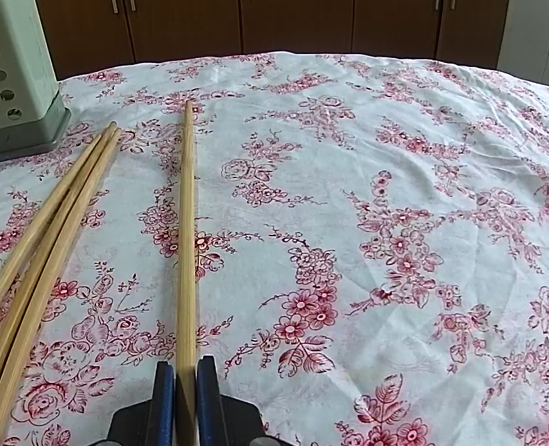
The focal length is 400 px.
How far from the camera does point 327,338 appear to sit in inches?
5.07

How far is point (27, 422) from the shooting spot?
95 millimetres

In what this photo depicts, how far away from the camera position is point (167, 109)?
9.59 inches

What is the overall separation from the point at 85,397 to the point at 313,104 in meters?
0.219

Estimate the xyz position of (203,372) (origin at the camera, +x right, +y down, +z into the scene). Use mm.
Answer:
(-19, 41, 103)

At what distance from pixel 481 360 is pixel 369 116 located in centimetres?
17.2

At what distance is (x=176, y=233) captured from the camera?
16.0 cm

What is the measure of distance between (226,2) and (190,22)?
13.1 centimetres

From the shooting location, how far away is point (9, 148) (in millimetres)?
200

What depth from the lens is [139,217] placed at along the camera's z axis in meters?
0.167

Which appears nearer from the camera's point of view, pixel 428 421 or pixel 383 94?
pixel 428 421

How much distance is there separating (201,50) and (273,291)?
123.4cm

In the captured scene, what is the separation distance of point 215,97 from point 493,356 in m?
0.220

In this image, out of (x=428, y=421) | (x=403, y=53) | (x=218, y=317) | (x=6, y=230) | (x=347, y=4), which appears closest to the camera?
(x=428, y=421)

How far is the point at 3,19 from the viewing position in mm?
148

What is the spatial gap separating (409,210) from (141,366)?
13.6 centimetres

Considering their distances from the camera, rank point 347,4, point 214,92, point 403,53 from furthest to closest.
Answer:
1. point 403,53
2. point 347,4
3. point 214,92

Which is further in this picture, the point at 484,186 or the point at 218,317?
the point at 484,186

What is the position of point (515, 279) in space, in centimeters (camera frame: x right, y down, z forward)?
(11.0, 2.0, 15.4)

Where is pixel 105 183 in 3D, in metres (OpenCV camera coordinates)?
(-0.083, -0.021, 0.184)

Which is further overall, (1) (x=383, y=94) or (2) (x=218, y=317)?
(1) (x=383, y=94)

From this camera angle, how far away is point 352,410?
11.0 centimetres

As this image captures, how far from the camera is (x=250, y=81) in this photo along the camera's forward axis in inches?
11.03
